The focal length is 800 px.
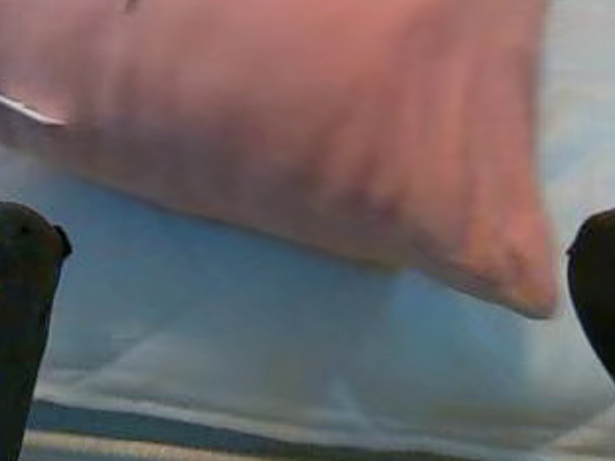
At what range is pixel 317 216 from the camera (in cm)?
27.3

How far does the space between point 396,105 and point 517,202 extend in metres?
0.051

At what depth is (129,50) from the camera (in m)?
0.261

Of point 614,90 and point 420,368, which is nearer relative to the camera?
point 420,368

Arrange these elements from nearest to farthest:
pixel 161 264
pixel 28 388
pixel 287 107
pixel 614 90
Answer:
pixel 28 388 < pixel 287 107 < pixel 161 264 < pixel 614 90

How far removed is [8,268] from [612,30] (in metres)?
0.504

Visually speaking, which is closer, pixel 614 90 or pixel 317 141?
pixel 317 141

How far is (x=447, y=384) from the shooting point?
0.339 meters

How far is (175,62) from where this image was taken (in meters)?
0.258

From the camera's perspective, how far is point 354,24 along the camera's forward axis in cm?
25.8

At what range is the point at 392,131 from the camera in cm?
25.8

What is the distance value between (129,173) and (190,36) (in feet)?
0.185

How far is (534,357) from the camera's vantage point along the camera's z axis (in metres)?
0.342

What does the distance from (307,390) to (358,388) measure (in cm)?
2.1

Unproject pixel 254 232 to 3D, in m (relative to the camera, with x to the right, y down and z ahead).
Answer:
(-0.023, 0.001, 0.344)

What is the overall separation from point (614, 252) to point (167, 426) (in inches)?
10.79

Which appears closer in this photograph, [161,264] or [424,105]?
[424,105]

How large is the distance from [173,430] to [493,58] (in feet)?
0.645

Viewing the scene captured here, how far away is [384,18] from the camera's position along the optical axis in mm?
261

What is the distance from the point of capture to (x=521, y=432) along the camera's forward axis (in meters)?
0.344

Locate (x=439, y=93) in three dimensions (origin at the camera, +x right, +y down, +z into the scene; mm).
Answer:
(43, -44, 263)

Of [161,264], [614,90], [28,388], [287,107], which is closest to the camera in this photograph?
[28,388]

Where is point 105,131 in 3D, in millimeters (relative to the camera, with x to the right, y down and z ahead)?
(-69, -33, 270)
